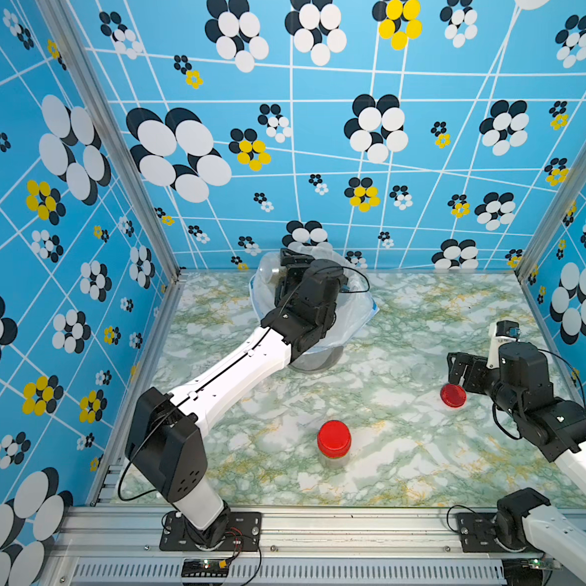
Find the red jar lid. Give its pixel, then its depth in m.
(454, 396), 0.929 m
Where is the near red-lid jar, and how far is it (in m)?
(334, 438), 0.753 m
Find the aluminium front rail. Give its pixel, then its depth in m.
(295, 548), 0.741 m
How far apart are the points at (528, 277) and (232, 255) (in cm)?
100.7
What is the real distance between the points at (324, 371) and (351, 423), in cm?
15.7
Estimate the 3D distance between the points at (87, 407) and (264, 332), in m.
0.569
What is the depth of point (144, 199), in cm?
102.9
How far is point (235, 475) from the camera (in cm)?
82.7
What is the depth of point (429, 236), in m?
1.164
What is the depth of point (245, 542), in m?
0.737
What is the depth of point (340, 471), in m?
0.831
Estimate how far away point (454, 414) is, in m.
0.918
